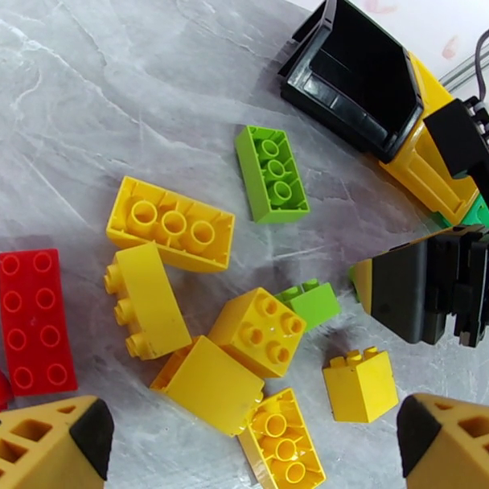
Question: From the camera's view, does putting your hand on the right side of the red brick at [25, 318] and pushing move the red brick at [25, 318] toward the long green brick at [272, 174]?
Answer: no

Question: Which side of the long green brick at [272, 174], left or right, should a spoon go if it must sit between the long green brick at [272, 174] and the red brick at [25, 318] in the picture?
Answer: left

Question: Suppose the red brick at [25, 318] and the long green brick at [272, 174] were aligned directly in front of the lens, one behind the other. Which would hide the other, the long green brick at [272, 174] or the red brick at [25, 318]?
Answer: the red brick

